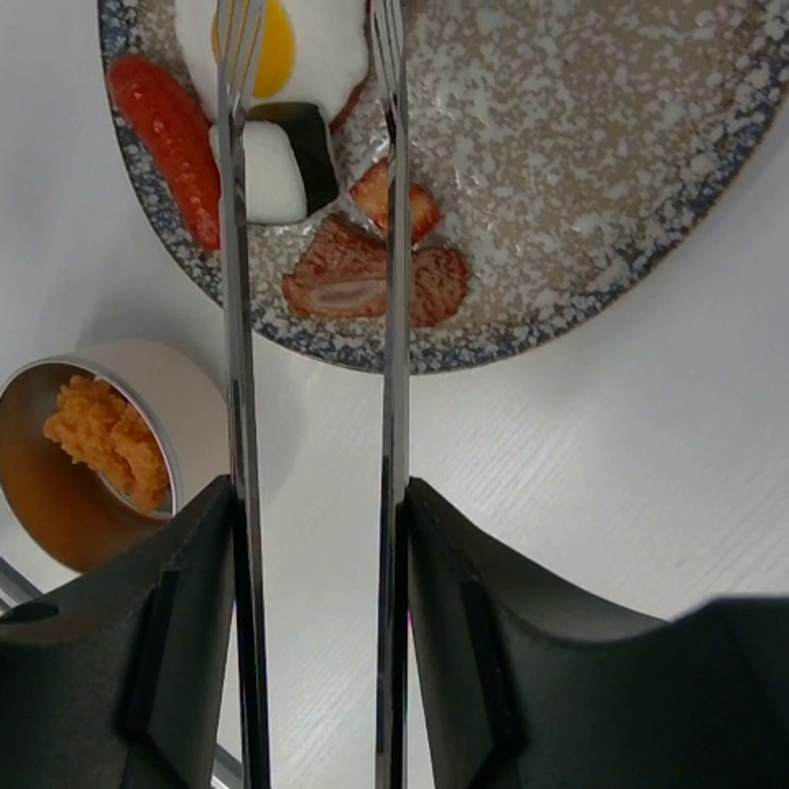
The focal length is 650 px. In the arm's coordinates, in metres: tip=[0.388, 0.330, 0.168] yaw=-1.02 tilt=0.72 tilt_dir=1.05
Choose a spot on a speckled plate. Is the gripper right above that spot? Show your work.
Speckled plate: at (581, 127)
Going straight down, the gripper lands at: (445, 373)
Gap right in the picture ≈ 0.045 m
Gap up in the picture ≈ 0.093 m
Picture right, in the arm's axes = (cos(yaw), sin(yaw)) = (cos(-1.02), sin(-1.02)) = (0.523, -0.852)
Picture up, in the arm's axes = (-sin(yaw), cos(yaw)) = (0.852, 0.523)
Move = gap right · picture right + gap up · picture up = 0.045 · (0.523, -0.852) + 0.093 · (0.852, 0.523) = (0.103, 0.010) m
New position = tip + move = (0.388, 0.330) + (0.103, 0.010) = (0.491, 0.340) m
Distance to move = √(0.103² + 0.010²) = 0.103 m
Lined up (within 0.02 m)? 0.103 ≥ 0.02, so no
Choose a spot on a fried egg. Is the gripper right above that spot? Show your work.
Fried egg: at (314, 45)
Going straight down, the gripper lands at: (445, 373)
Gap right in the picture ≈ -0.050 m
Gap up in the picture ≈ 0.125 m
Picture right, in the arm's axes = (cos(yaw), sin(yaw)) = (cos(-1.02), sin(-1.02)) = (0.523, -0.852)
Picture up, in the arm's axes = (-sin(yaw), cos(yaw)) = (0.852, 0.523)
Move = gap right · picture right + gap up · picture up = -0.050 · (0.523, -0.852) + 0.125 · (0.852, 0.523) = (0.080, 0.108) m
New position = tip + move = (0.388, 0.330) + (0.080, 0.108) = (0.468, 0.438) m
Distance to move = √(0.080² + 0.108²) = 0.134 m
Lined up (within 0.02 m)? 0.134 ≥ 0.02, so no
